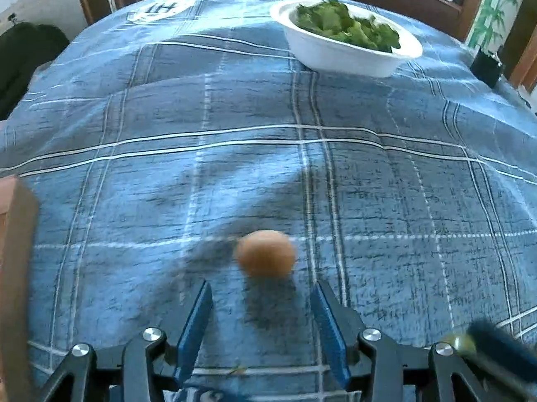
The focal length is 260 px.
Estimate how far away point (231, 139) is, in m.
0.17
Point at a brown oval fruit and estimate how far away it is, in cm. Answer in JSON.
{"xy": [264, 252], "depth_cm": 11.5}
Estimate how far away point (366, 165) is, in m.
0.16
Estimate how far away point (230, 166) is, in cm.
15.9
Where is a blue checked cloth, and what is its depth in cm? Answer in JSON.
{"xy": [389, 197], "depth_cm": 15.2}
